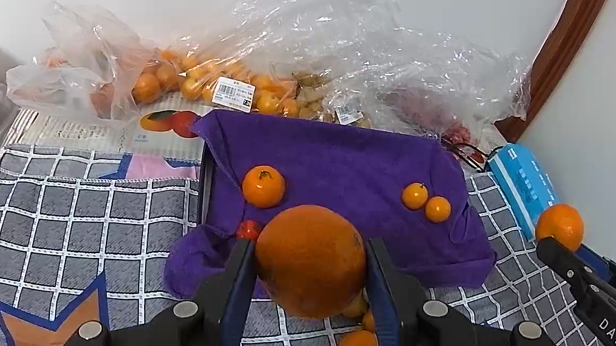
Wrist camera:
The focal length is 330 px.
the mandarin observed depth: 12 in
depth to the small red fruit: 11 in
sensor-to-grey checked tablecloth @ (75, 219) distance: 10 in
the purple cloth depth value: 17 in
